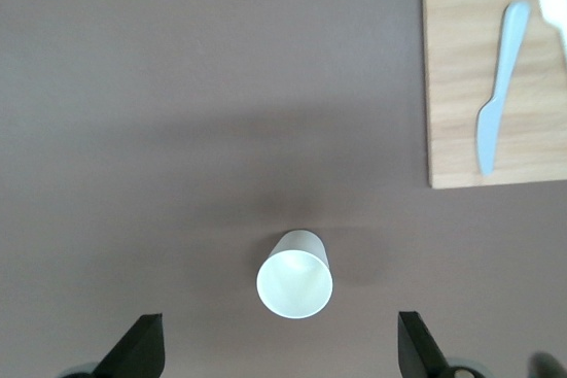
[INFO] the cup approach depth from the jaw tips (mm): 275
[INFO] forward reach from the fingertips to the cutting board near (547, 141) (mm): 256
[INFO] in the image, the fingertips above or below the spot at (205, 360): above
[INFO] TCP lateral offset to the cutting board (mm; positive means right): +265
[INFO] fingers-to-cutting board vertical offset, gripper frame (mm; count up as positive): +64
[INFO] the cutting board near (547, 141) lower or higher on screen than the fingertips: higher
